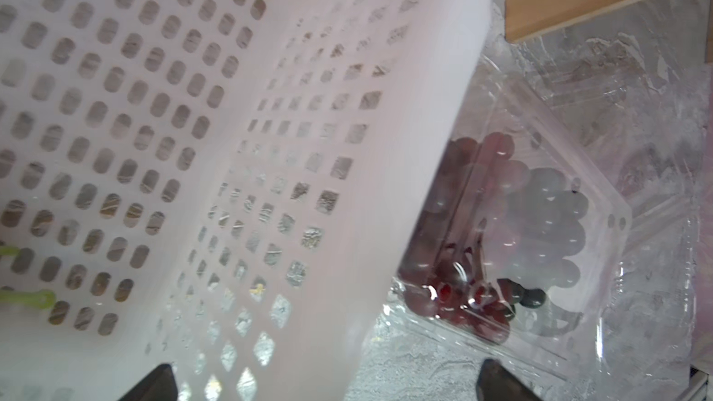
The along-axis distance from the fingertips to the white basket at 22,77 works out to 3 in.
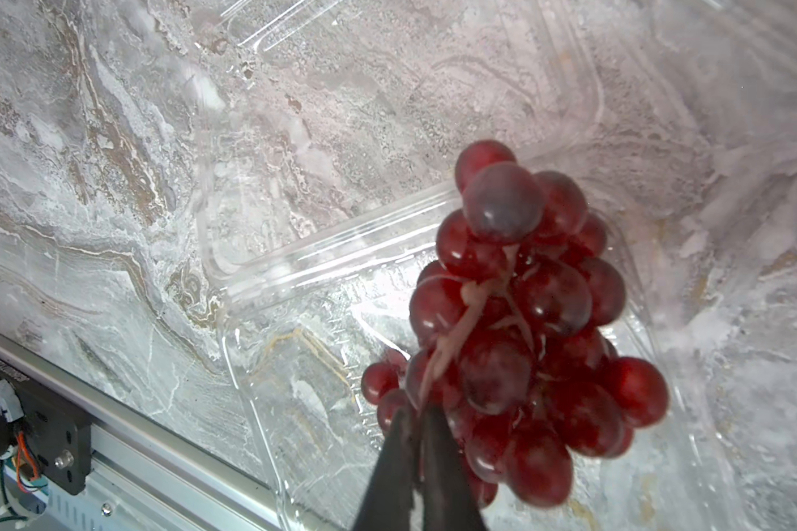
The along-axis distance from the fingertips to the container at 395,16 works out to 5 in.
